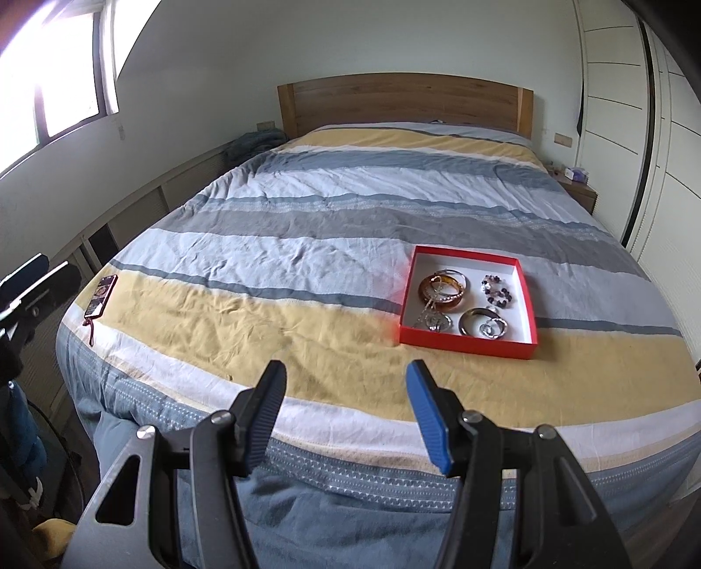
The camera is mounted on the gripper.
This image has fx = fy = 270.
closer one? the point at (290, 75) / the point at (498, 268)
the point at (498, 268)
How far from the camera would you say the point at (575, 269) is?
around 43.8 centimeters
camera-to-point at (433, 89) minus camera-to-point at (457, 451)?
around 126.7 centimeters
From where the camera stands, is the point at (334, 444) or the point at (435, 309) closer?
the point at (334, 444)
Please determine how far apart the point at (334, 444) and the point at (290, 75) are.
around 220.7 centimeters
